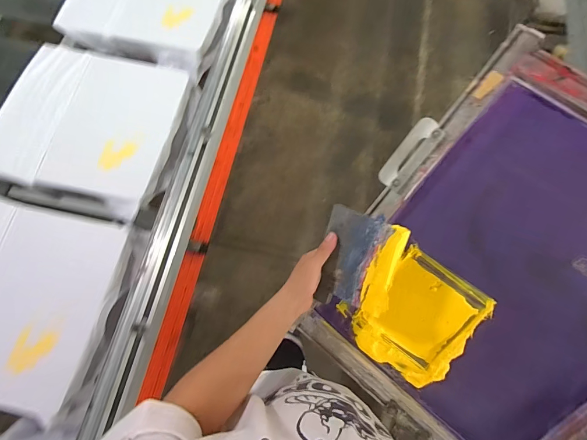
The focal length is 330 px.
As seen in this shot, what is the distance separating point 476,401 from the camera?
59.0cm

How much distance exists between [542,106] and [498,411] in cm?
51.7

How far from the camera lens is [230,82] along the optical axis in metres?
0.893

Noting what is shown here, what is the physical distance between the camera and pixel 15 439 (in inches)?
26.88

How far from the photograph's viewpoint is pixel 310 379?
51.7 cm

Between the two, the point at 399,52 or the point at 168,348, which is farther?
the point at 399,52

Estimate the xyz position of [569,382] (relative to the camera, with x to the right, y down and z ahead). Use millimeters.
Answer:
(454, 267, 536)

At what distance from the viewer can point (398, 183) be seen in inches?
21.61

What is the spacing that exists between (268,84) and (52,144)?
4.349ft

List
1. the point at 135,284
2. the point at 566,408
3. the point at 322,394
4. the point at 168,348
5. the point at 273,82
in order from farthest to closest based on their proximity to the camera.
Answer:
1. the point at 273,82
2. the point at 168,348
3. the point at 135,284
4. the point at 566,408
5. the point at 322,394

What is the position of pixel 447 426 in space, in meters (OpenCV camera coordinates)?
(0.275, 0.370, 0.583)

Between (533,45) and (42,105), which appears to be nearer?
(533,45)

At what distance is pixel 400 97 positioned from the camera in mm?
1924

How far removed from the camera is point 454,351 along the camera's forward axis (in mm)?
563

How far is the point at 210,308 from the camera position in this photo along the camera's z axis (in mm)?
1508

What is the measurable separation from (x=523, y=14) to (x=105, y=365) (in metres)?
2.660

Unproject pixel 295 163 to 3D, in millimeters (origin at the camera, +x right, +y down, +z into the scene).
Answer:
(11, -304, 1763)

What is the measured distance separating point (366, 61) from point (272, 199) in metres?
1.084

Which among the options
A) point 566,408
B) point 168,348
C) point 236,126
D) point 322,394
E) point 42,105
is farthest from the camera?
point 236,126

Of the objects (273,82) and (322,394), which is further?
(273,82)

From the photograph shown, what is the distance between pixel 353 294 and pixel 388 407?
0.241m

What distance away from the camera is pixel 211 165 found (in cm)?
84.7

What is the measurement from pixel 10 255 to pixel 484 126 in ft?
3.290
